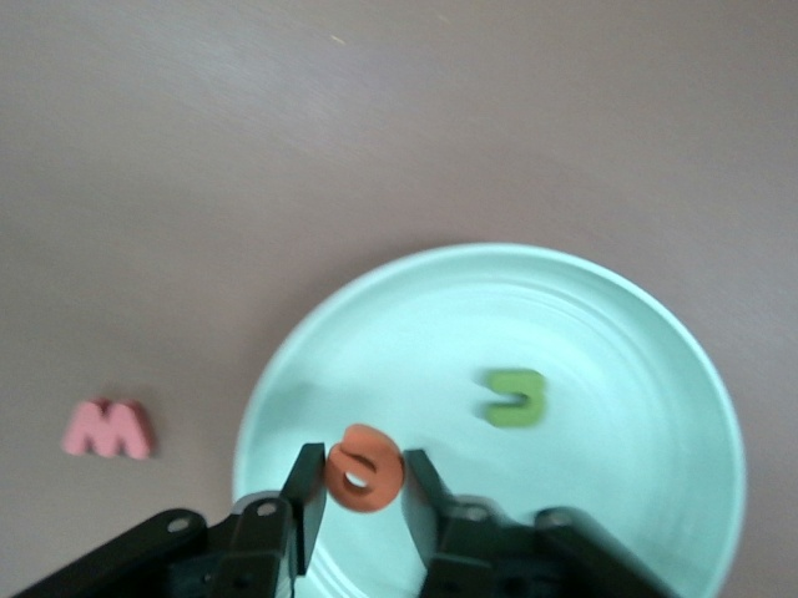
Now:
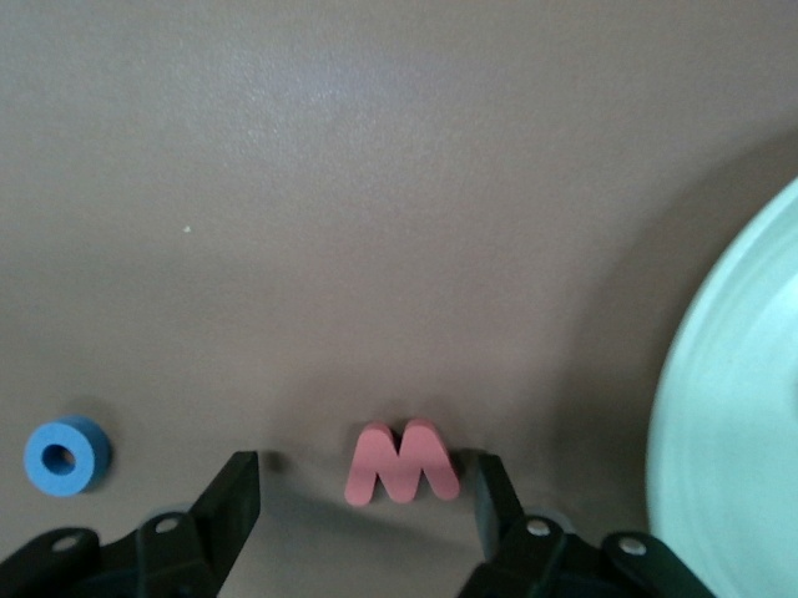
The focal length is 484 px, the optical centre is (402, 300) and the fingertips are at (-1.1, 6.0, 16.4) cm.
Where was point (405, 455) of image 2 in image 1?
[110, 425]
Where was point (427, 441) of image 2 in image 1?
[125, 417]
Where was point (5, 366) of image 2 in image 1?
out of view
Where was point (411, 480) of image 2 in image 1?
[110, 442]
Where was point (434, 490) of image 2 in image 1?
[125, 451]
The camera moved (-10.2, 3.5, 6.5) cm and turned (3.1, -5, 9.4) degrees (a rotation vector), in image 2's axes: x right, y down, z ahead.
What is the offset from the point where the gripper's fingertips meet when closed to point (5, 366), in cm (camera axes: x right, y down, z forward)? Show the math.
Same point in image 1: out of view, so can't triangulate
Estimated depth ≈ 16.4 cm
Right of the camera ≈ -13.6 cm
Down from the camera ≈ 2.3 cm
Offset = (right, down, depth) − fingertips = (-13.6, 2.3, 16.4) − (-1.1, 6.0, 16.4) = (-12.5, -3.7, 0.0) cm
Between the fingers? no
